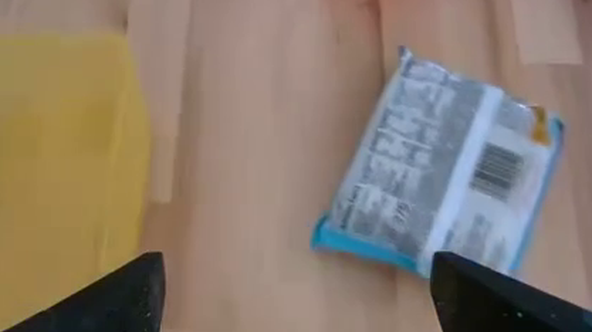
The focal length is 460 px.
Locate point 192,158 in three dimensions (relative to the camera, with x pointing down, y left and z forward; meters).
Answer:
(-0.005, 0.068, 0.298)

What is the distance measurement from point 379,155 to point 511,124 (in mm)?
76

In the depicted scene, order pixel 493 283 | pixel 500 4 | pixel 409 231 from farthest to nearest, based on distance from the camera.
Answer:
pixel 500 4, pixel 409 231, pixel 493 283

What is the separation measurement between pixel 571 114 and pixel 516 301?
281mm

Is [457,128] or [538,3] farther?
[538,3]

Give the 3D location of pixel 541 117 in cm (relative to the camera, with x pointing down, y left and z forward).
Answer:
(-2.7, -13.9, 27.4)

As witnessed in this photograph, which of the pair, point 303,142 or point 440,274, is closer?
point 440,274

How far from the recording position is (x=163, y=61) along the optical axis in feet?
1.063

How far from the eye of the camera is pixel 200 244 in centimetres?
27.7

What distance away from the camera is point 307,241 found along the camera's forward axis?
28.0cm

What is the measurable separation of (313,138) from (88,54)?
147 mm

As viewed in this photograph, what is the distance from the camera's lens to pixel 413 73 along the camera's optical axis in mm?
286

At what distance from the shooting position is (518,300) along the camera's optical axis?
0.081m

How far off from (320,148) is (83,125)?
0.160m

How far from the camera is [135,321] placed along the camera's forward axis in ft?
0.268

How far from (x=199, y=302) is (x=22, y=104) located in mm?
184

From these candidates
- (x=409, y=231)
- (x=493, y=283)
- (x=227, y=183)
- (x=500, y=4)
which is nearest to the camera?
(x=493, y=283)

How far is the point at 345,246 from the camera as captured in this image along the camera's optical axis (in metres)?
0.257

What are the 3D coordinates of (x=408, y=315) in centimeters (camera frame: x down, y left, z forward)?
(8.6, -6.4, 26.6)

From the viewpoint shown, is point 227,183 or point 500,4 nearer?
point 227,183

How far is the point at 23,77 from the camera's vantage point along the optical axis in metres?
0.283

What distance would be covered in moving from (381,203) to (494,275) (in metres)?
0.164

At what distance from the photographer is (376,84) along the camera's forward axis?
0.321 metres
